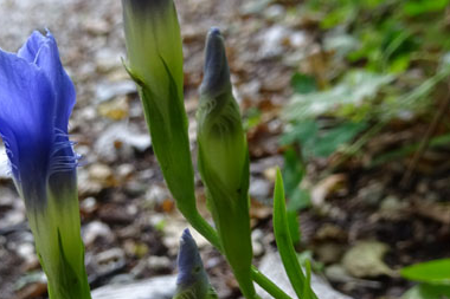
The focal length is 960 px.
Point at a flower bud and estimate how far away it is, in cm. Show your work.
Position in the image: (224, 156)
Endpoints: (210, 31), (240, 279)
Size in pixels = √((240 − 210)² + (279 − 31)²) = 250 px
Physical size ≈ 3.1 cm
Distance from the camera = focal length × physical size / size in pixels = 960 × 3.1 / 250 = 11.9 cm
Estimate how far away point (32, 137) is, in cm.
12.4
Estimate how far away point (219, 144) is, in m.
0.12
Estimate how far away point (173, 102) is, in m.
0.13
